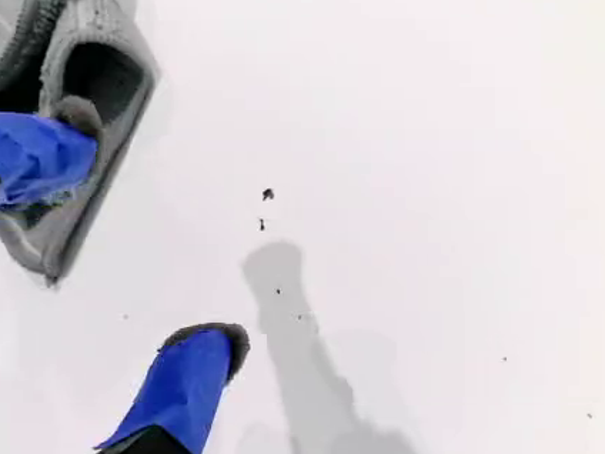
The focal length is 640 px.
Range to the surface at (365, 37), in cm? The surface at (365, 37) lies at roughly 17.1cm from the camera.
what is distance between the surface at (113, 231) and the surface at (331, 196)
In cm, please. The vector from the surface at (113, 231) to the surface at (331, 196) has a length of 8.1cm.
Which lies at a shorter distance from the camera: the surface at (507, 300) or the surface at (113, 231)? Measured from the camera, the closer of the surface at (507, 300) and the surface at (113, 231) is the surface at (507, 300).
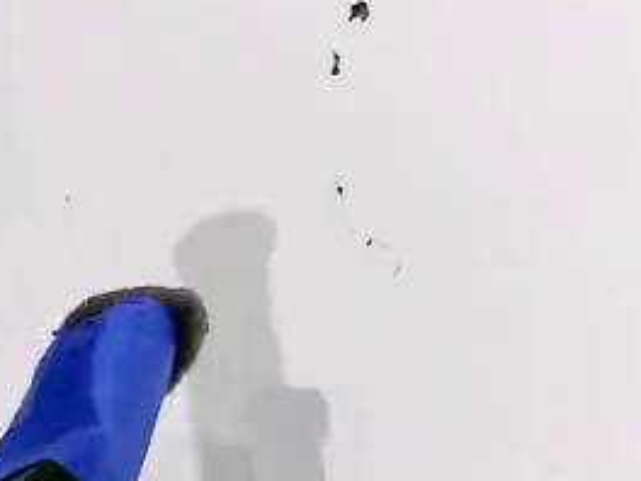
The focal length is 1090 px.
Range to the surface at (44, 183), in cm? The surface at (44, 183) lies at roughly 18.4cm from the camera.
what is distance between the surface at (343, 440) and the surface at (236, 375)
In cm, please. The vector from the surface at (343, 440) to the surface at (236, 375) has a length of 2.0cm.
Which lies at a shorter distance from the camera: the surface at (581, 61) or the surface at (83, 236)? Measured from the camera, the closer of the surface at (581, 61) and the surface at (83, 236) is the surface at (581, 61).
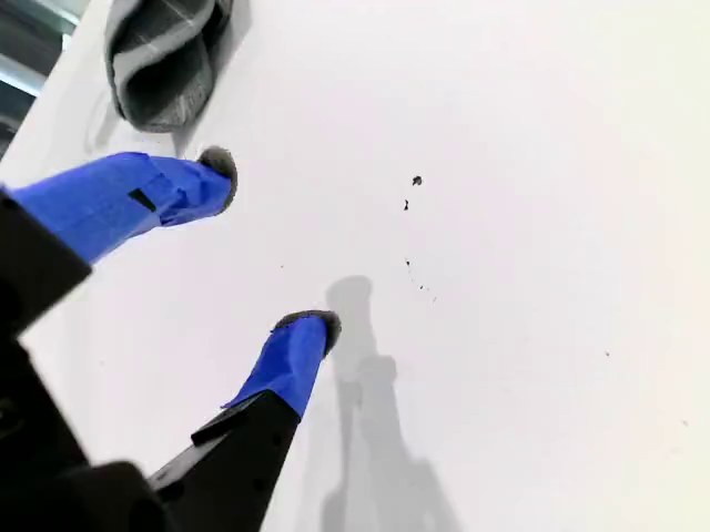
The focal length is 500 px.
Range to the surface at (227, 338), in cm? The surface at (227, 338) lies at roughly 19.1cm from the camera.
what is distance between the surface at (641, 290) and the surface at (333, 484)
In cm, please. The vector from the surface at (641, 290) to the surface at (333, 484) has a length of 9.7cm.
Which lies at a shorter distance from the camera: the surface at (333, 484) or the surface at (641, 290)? Measured from the camera, the closer of the surface at (333, 484) and the surface at (641, 290) is the surface at (641, 290).
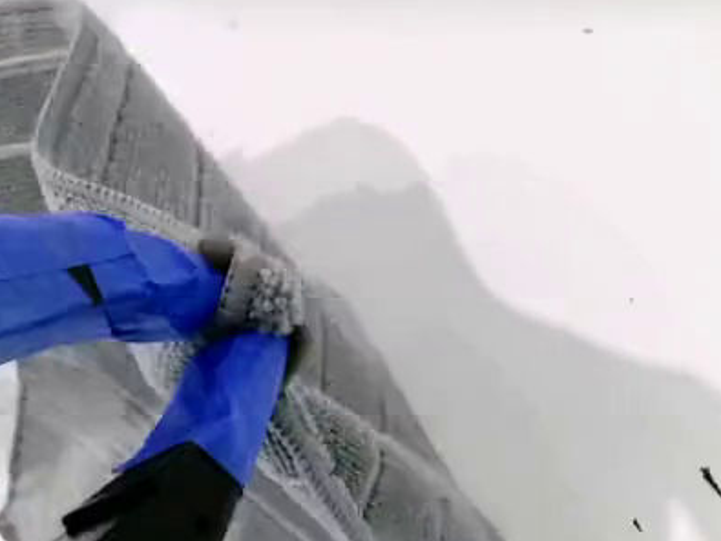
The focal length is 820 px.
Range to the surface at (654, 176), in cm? The surface at (654, 176) lies at roughly 20.4cm from the camera.
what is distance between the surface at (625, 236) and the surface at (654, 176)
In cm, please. The vector from the surface at (625, 236) to the surface at (654, 176) has a length of 1.6cm.
